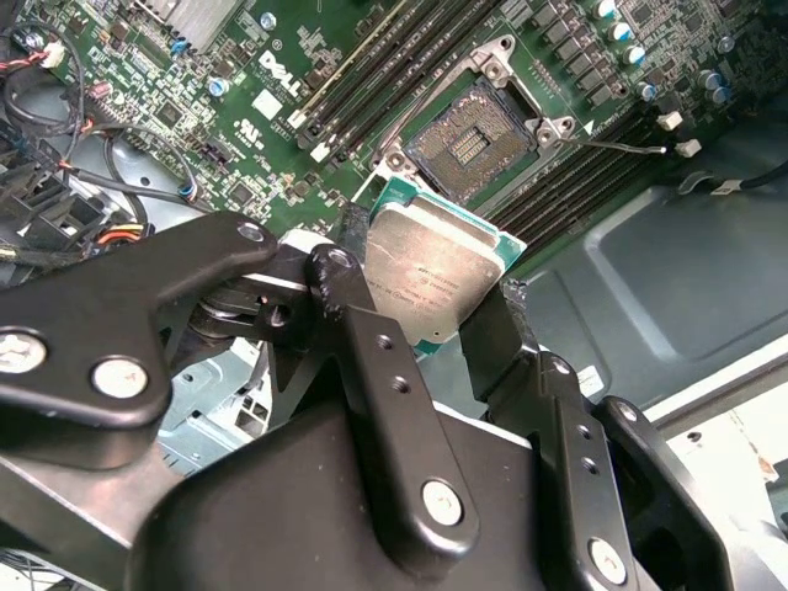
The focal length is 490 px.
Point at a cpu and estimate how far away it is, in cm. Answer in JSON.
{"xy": [431, 277], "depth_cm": 14.6}
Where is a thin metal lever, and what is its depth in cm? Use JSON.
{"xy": [616, 144], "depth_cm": 27.2}
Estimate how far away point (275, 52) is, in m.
0.259
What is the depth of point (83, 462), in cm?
6.0
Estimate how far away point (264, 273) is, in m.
0.108
